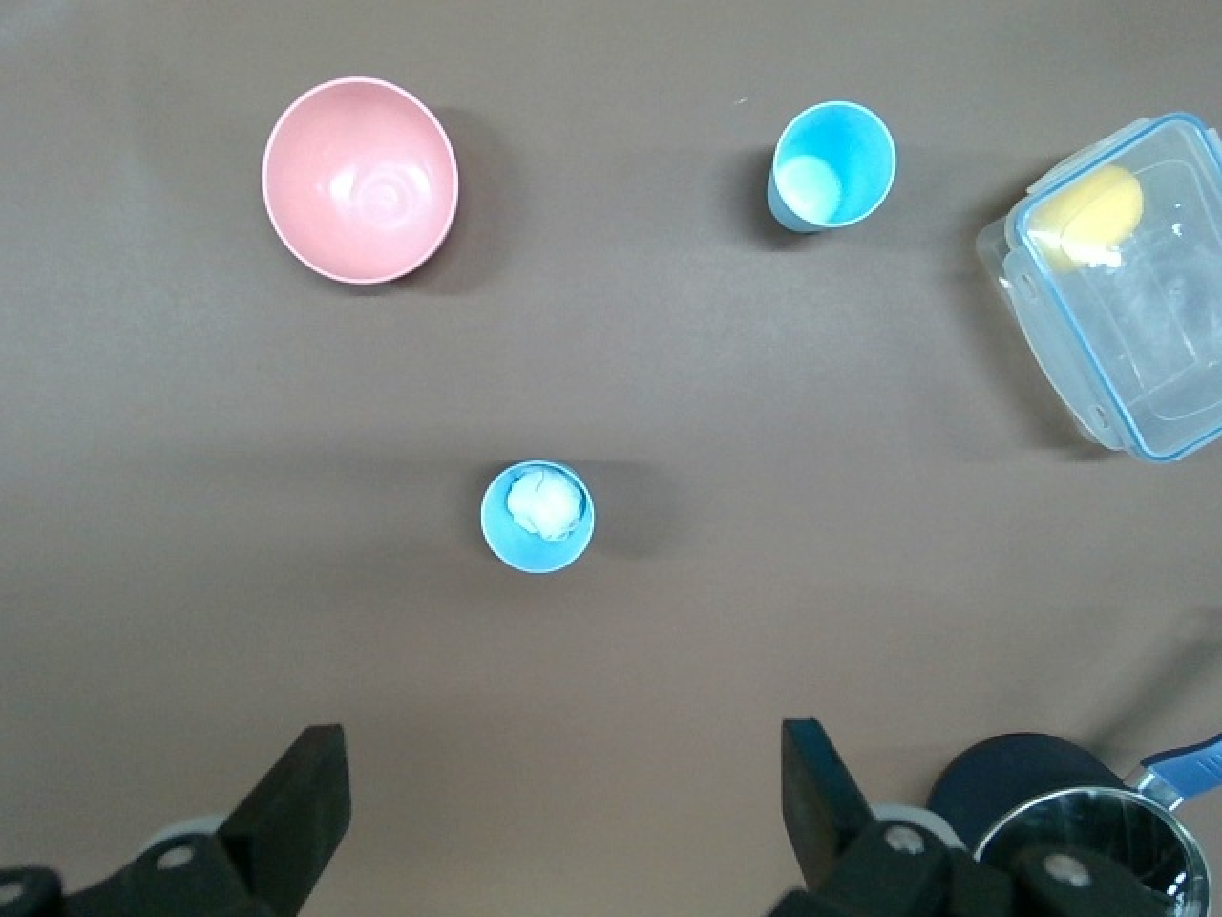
Measured across, the pink bowl at (358, 161) comes to 132 mm.
The blue cup at (833, 161) lies at a distance from the pink bowl at (358, 161) of about 341 mm.
